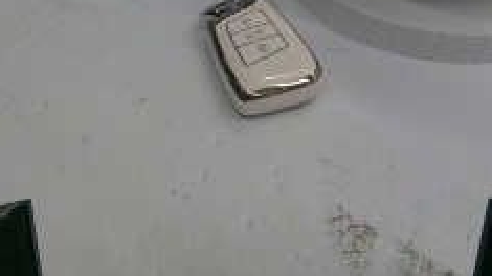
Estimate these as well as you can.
is the key fob @ (x=264, y=57) thinner than 0.02 metres across
A) Yes
B) No
Answer: B) No
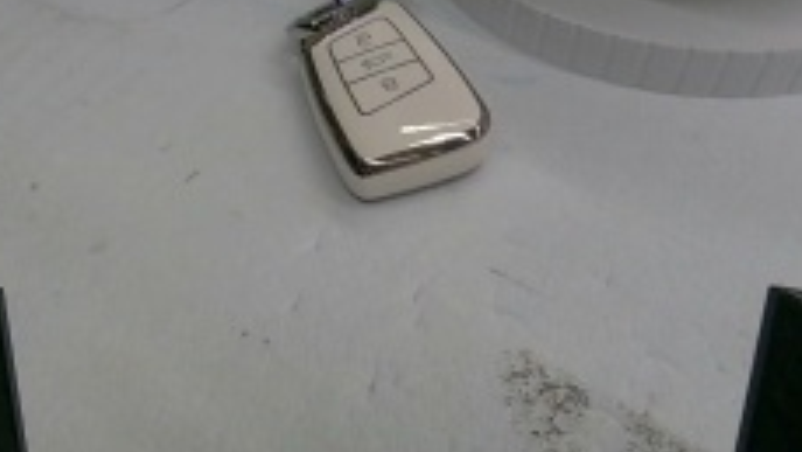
is the fob @ (x=397, y=106) thinner than 0.093 metres across
A) No
B) Yes
Answer: B) Yes
